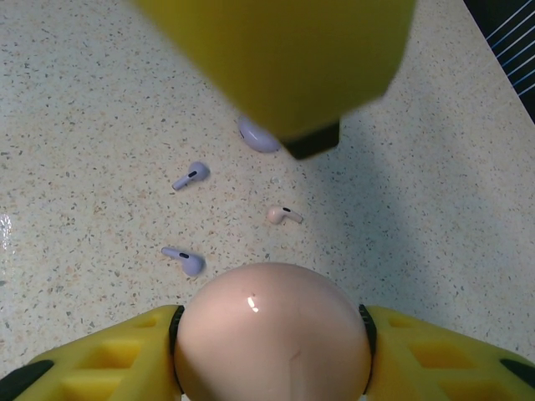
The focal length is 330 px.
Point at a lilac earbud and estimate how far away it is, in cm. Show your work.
Pixel: (185, 261)
Edges: (174, 247), (201, 271)
Size in the image = √((201 − 174)² + (271 − 247)²) = 36 px
Actual size ≈ 2.9 cm
Distance = focal length × actual size ÷ size in the image = 330 × 2.9 ÷ 36 = 26.6 cm
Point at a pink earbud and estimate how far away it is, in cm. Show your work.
Pixel: (284, 215)
Edges: (267, 215), (300, 215)
Size in the image = 300 − 267 = 33 px
Actual size ≈ 3.0 cm
Distance = focal length × actual size ÷ size in the image = 330 × 3.0 ÷ 33 = 30.0 cm
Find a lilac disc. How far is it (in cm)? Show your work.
Pixel: (255, 135)
Edges: (238, 125), (275, 151)
Size in the image = √((275 − 238)² + (151 − 125)²) = 45 px
Actual size ≈ 4.2 cm
Distance = focal length × actual size ÷ size in the image = 330 × 4.2 ÷ 45 = 30.8 cm
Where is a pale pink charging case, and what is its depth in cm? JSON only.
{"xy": [272, 322], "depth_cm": 6.9}
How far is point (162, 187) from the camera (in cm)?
27.8
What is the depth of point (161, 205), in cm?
27.2
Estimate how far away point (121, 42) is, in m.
0.32
